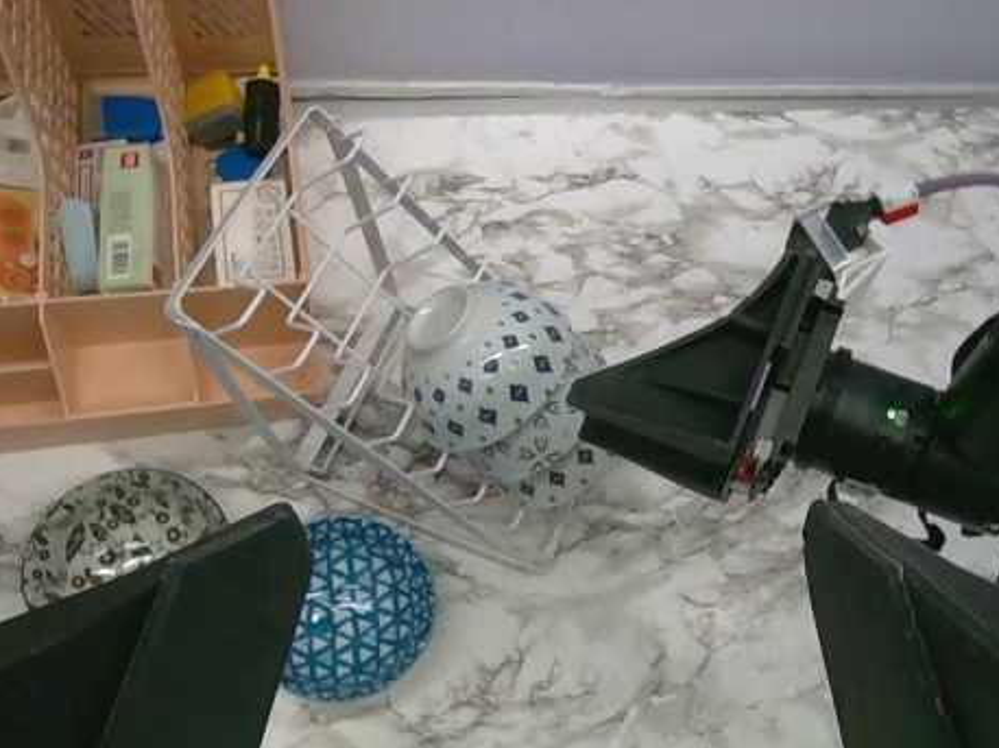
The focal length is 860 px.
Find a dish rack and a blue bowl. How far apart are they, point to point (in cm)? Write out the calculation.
Dish rack: at (378, 249), depth ≈ 61.2 cm
Blue bowl: at (363, 631), depth ≈ 52.9 cm
Offset across the image ≈ 25.2 cm
Depth offset = 61.2 − 52.9 = 8.3 cm
Straight-line distance = √(offset across the image² + depth offset²) = √(25.2² + 8.3²) = 26.5 cm
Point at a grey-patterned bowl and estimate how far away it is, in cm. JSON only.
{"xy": [121, 520], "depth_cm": 55.5}
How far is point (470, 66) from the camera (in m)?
0.776
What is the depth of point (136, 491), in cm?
54.8
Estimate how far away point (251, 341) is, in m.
0.635
